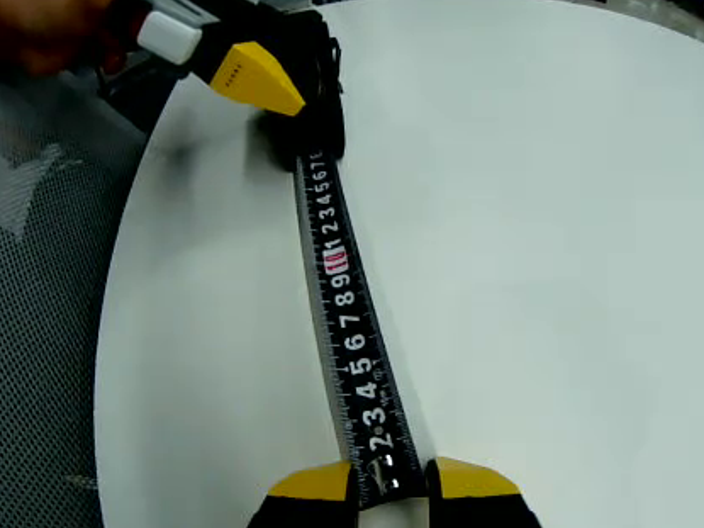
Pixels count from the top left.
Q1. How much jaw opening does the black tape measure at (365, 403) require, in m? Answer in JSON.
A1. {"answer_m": 0.025}

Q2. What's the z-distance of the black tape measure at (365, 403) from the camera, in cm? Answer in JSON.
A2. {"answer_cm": 12.3}

